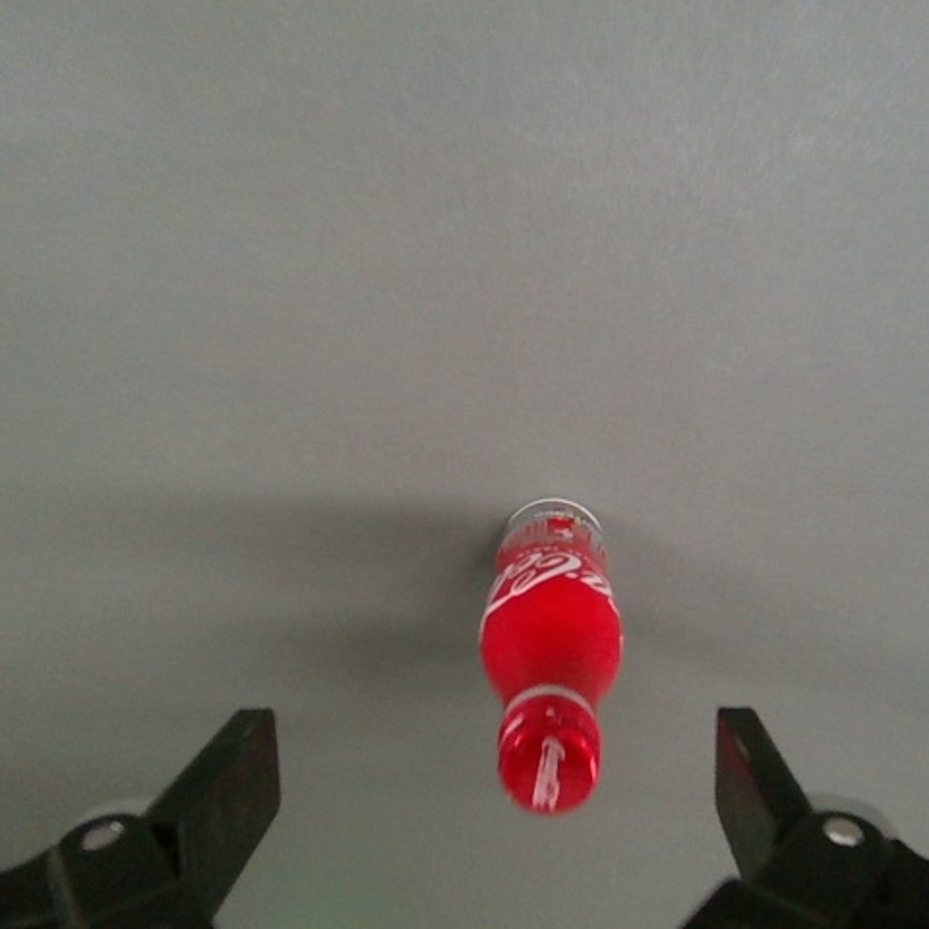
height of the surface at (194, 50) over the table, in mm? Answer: 0
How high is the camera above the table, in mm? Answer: 343
